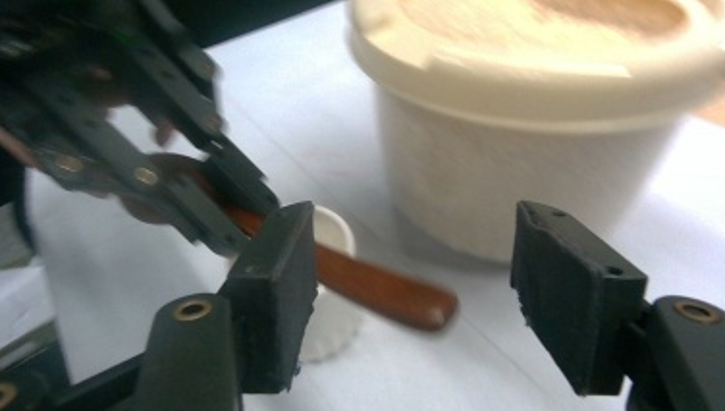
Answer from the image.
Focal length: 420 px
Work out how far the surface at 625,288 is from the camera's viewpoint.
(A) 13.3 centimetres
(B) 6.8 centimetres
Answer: B
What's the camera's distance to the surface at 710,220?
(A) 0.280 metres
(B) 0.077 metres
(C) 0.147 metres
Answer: A
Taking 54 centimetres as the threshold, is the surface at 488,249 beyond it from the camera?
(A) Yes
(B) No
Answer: B
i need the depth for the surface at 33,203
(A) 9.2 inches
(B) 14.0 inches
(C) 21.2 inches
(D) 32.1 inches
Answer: B
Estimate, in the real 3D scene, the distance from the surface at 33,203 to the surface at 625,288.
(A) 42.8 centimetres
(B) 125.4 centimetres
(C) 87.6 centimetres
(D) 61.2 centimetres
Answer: A
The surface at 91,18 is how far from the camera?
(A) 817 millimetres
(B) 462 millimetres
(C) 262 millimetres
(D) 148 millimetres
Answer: D
